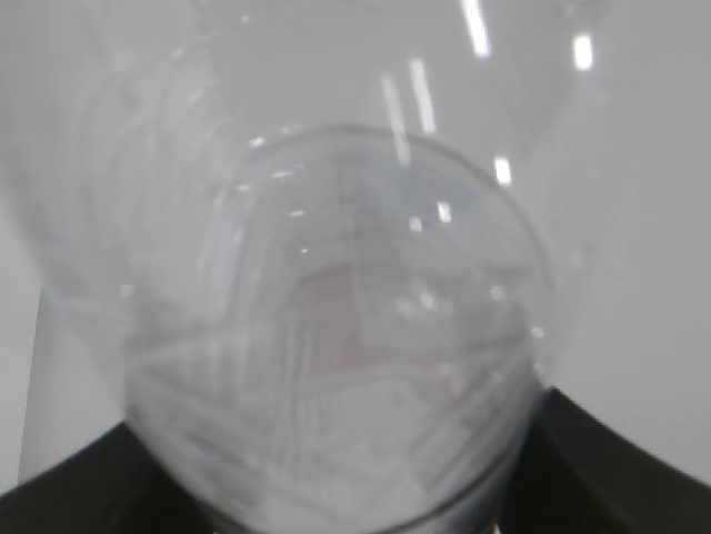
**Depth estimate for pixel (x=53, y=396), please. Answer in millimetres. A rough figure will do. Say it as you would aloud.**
Four hundred twenty-eight millimetres

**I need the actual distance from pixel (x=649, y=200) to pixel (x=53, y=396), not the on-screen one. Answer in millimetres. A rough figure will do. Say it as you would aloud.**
Four hundred forty-two millimetres

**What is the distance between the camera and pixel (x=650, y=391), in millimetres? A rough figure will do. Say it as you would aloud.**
Two hundred ninety-two millimetres

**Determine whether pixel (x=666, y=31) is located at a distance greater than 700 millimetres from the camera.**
No

